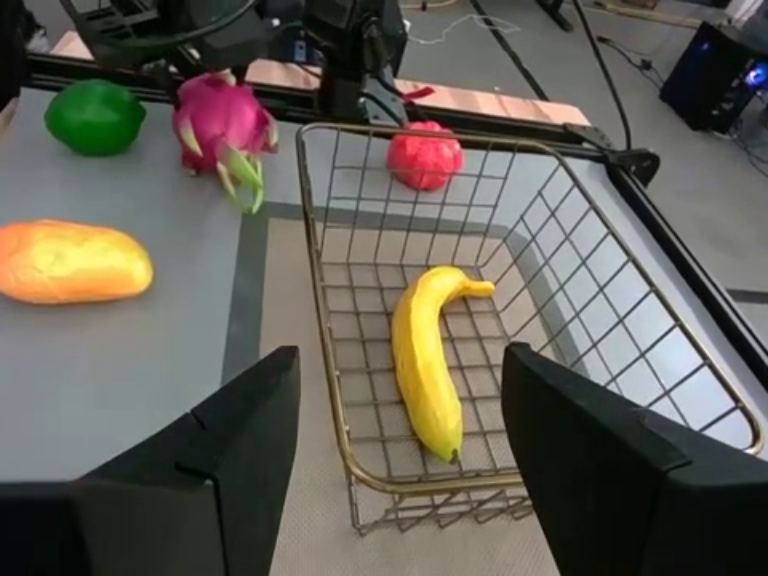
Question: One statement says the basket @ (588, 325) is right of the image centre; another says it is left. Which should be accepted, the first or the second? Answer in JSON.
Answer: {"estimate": "the first"}

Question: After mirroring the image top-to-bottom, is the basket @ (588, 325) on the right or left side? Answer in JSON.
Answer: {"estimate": "right"}

